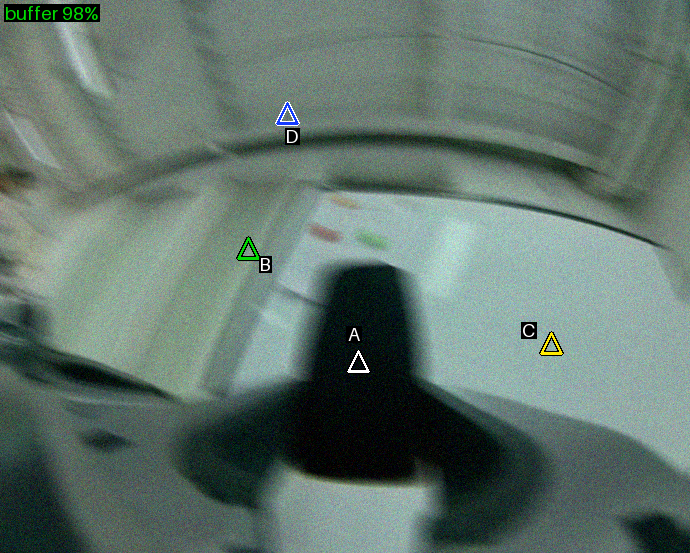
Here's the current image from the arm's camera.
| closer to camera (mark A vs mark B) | mark A |
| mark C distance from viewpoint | 0.251 m |
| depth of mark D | 1.456 m |
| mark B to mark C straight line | 1.376 m |
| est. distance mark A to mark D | 1.971 m |
